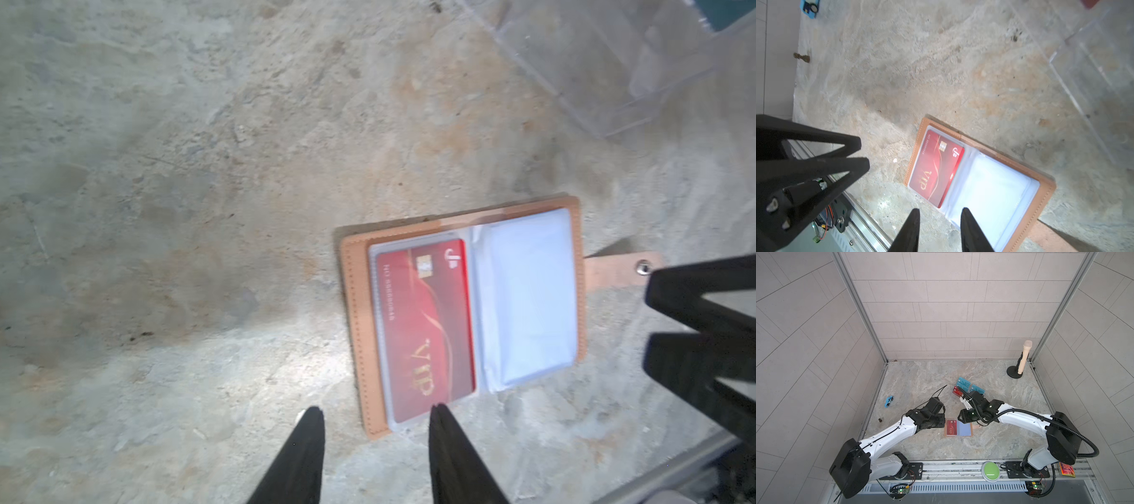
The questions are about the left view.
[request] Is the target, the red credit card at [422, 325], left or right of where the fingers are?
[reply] right
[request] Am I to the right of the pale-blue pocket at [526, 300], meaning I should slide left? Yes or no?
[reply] No
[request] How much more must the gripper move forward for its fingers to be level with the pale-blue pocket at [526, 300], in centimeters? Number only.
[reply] 10.3
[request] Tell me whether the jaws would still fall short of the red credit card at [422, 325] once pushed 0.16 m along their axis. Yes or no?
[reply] No
